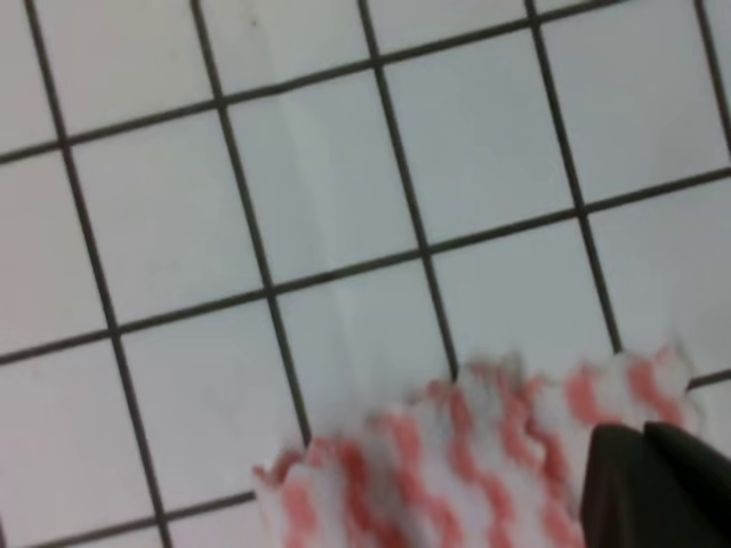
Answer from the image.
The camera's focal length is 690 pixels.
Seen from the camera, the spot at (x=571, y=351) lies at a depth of 0.167 m.
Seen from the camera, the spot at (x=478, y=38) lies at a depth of 0.168 m.
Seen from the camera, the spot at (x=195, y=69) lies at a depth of 0.169 m.
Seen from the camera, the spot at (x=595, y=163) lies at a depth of 0.169 m.
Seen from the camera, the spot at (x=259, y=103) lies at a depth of 0.169 m.
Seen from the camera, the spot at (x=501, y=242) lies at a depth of 0.170 m.
